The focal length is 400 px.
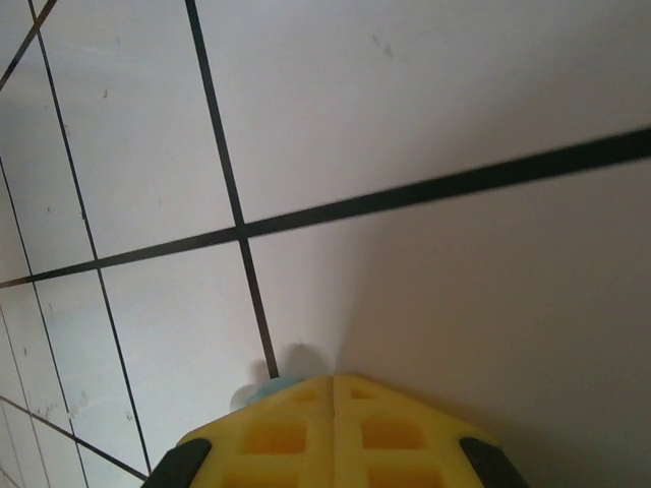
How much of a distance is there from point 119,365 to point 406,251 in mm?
154

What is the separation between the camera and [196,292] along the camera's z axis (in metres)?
0.12

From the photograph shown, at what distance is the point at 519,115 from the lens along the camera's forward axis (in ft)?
0.20

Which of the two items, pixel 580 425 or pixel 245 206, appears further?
pixel 245 206

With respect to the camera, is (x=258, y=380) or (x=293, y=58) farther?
(x=258, y=380)

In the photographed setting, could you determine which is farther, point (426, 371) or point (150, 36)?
point (150, 36)

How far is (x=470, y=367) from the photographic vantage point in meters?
0.07

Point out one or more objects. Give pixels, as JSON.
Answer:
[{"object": "light-blue earbud", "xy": [267, 389]}]

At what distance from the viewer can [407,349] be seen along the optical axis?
8.0 centimetres

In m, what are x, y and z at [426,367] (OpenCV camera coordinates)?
(0.020, 0.023, 0.078)

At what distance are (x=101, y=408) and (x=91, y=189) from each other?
114 mm

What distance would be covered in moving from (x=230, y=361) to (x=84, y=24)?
125mm

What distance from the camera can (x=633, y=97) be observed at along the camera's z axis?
0.05 m

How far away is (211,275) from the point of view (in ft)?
0.39

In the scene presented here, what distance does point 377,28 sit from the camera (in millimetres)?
71

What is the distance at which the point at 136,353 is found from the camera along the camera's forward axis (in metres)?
0.16

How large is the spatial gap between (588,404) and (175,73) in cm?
12.0

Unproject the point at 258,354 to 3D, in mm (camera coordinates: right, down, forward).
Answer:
(-18, 29, 111)
